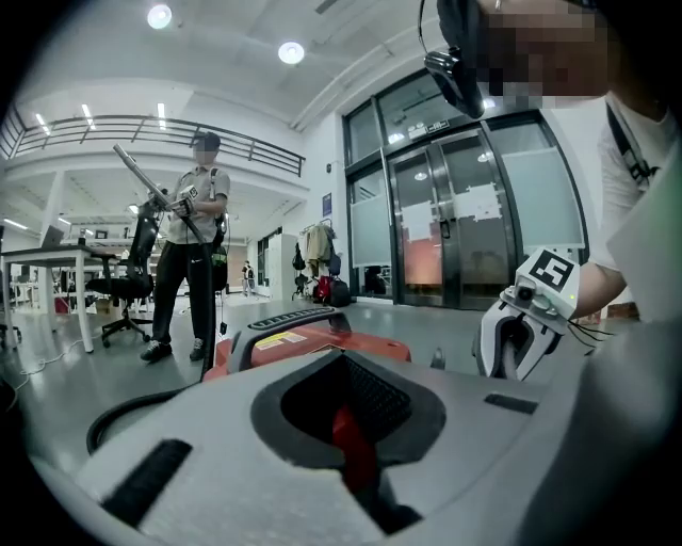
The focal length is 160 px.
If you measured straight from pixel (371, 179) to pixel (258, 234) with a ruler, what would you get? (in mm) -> 5341 mm
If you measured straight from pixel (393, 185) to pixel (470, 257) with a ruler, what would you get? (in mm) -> 1701 mm
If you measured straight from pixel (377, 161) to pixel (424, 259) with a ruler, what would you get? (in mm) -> 2030 mm
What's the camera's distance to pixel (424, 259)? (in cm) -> 224.1 cm
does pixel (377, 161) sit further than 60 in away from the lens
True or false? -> true
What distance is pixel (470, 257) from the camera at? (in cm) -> 177.0 cm
